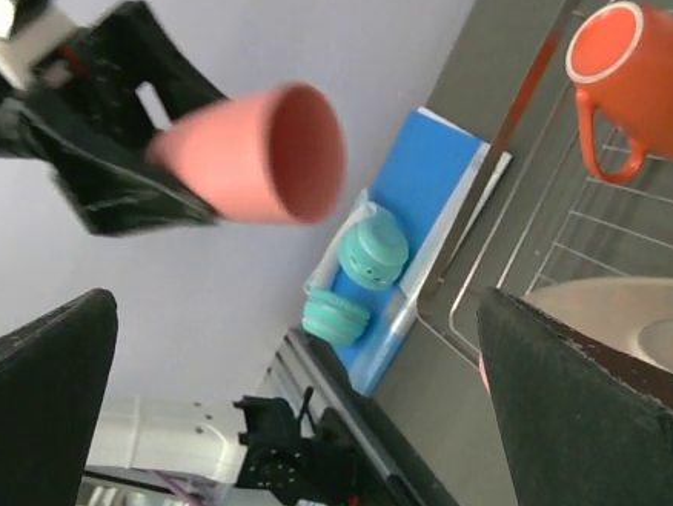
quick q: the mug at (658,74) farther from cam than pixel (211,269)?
Nope
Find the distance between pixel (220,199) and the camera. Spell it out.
Thirty-three centimetres
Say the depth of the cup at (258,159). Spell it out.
Thirty centimetres
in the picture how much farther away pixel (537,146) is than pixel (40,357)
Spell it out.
Fifty centimetres
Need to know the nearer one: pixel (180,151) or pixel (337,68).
Pixel (180,151)
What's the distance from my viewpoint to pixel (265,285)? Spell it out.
Ninety-two centimetres
